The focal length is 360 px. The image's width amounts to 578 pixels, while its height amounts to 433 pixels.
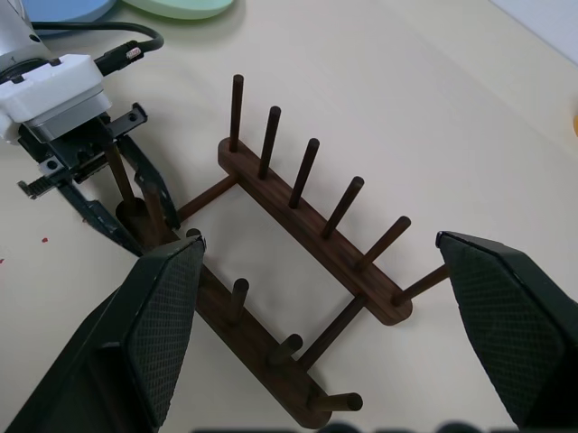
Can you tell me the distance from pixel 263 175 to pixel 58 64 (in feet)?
0.501

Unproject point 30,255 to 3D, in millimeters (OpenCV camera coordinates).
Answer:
(-181, 28, 249)

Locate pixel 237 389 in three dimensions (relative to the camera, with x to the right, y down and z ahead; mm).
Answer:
(-32, 116, 238)

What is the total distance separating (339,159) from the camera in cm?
34.3

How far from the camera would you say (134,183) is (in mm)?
283

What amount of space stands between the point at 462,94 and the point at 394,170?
174mm

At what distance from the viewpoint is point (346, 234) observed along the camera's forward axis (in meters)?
0.304

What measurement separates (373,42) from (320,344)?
1.236 ft

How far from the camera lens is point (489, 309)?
0.081 metres

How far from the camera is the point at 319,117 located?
1.195 feet

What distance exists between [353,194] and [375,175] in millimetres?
117

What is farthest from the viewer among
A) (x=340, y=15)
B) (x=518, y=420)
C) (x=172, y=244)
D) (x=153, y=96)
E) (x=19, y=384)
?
(x=340, y=15)

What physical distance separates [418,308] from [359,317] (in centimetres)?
5.2

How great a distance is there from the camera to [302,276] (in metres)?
0.278

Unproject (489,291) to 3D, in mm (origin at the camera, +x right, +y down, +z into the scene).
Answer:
(46, 17, 80)

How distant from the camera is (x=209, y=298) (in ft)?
0.792

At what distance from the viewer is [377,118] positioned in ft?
1.257

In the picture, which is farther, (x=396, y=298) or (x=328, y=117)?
(x=328, y=117)

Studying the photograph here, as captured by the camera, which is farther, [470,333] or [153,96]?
[153,96]

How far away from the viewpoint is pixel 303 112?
1.192 feet

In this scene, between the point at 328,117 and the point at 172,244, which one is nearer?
the point at 172,244

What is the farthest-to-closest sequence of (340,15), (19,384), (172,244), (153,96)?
(340,15) > (153,96) > (19,384) > (172,244)

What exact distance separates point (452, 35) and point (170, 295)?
1.839ft
